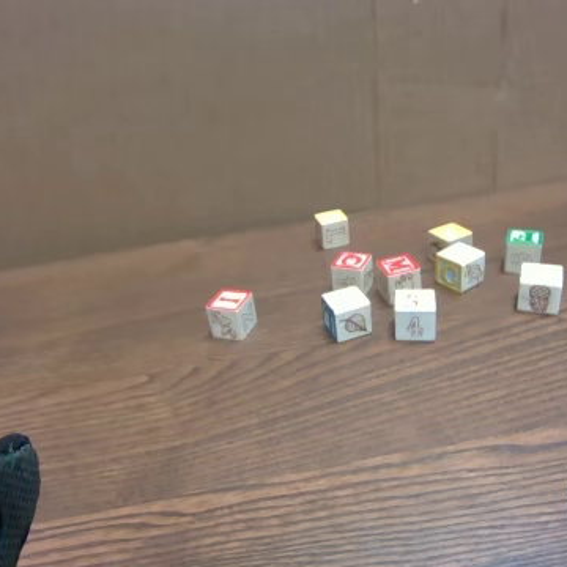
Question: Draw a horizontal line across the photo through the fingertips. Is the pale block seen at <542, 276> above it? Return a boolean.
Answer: True.

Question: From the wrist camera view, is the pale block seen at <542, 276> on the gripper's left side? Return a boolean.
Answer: false

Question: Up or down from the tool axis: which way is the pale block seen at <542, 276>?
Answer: The gripper should go down.

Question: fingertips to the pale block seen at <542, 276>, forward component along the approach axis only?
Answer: Around 289 mm to go.

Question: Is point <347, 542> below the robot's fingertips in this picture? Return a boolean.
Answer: True.

